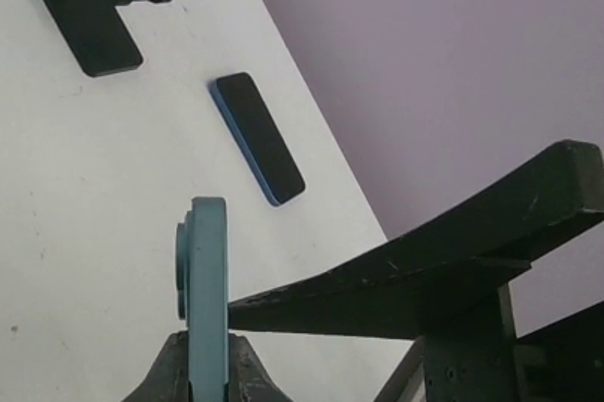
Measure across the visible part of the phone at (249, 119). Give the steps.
True size ≈ 14.7 cm
Endpoints: (226, 76), (291, 198)
Apparent size = √((291 - 226)² + (198 - 76)²) = 138 px
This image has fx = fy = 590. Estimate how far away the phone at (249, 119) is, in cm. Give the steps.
Distance = focal length · true size / apparent size = 590 · 14.7 / 138 = 62.8 cm
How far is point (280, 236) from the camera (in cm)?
60.6
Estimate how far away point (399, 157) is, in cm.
79.0
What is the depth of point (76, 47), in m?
0.484
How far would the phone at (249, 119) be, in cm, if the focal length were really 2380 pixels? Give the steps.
Distance = focal length · true size / apparent size = 2380 · 14.7 / 138 = 253.5 cm
